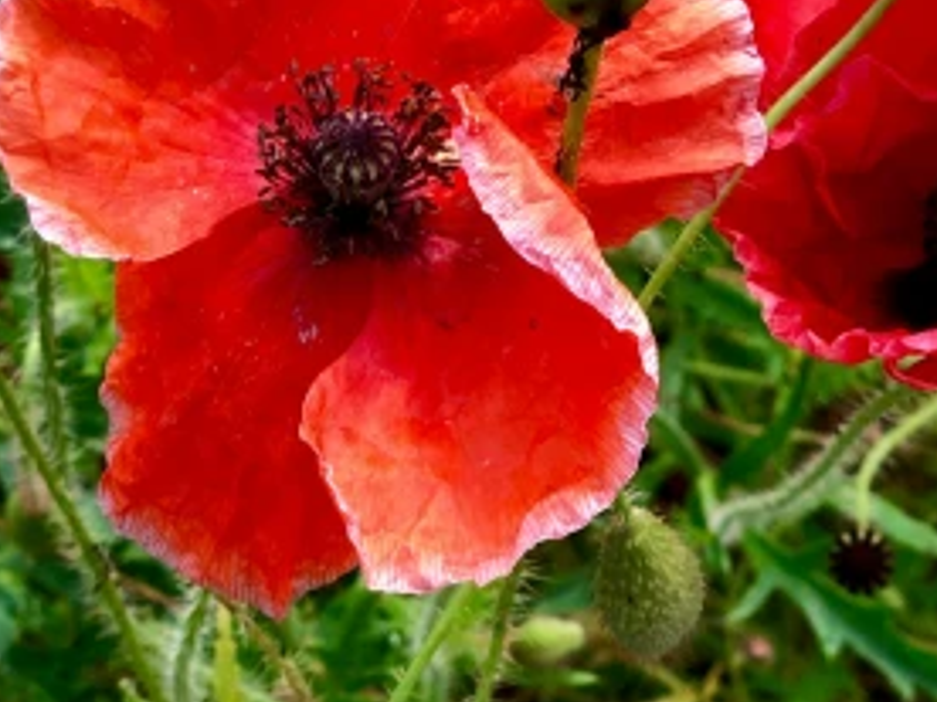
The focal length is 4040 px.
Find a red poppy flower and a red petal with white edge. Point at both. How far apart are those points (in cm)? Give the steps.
Red poppy flower: pixel (354, 191), depth ≈ 37.6 cm
Red petal with white edge: pixel (487, 381), depth ≈ 36.0 cm
Offset in the image plane ≈ 2.0 cm
Depth offset = 37.6 - 36.0 = 1.6 cm
Distance = sqrt(offset in the image plane^2 + depth offset^2) = sqrt(2.0^2 + 1.6^2) = 2.6 cm
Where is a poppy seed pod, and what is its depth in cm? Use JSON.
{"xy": [646, 585], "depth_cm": 39.2}
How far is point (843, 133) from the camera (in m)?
0.414
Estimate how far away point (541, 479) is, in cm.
34.9
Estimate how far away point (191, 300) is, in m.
0.373
